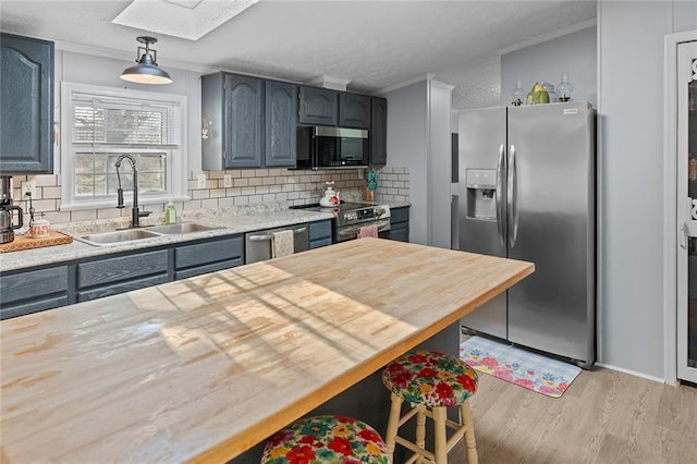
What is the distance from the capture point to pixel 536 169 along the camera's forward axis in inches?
131

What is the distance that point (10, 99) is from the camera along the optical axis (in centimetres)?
254

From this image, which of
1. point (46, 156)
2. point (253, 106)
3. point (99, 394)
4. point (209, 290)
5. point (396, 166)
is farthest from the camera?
point (396, 166)

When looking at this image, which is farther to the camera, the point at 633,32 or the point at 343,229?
the point at 343,229

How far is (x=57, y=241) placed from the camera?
273 cm

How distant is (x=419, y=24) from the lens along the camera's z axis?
11.8 feet

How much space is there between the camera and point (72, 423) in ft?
2.50

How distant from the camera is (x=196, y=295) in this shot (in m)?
1.47

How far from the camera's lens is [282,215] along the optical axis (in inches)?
166

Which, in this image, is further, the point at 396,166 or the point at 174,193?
the point at 396,166

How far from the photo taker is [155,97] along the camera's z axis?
3564mm

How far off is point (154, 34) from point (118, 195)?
1144 mm

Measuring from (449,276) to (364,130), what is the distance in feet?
11.5

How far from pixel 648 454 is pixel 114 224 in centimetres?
350

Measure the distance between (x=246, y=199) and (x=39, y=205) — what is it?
5.40 feet

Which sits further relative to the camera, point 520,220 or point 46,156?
point 520,220

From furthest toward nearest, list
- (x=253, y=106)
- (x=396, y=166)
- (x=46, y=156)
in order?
(x=396, y=166) > (x=253, y=106) > (x=46, y=156)

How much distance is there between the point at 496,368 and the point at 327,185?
2692 millimetres

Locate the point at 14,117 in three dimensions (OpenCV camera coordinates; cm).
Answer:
(-182, -63, 256)

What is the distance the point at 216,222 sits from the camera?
3764mm

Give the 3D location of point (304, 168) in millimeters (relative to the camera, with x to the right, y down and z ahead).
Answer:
(-414, -598, 4410)

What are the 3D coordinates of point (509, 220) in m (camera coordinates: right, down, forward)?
(1.20, -0.09, 3.49)

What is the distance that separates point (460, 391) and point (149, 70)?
2.50 meters
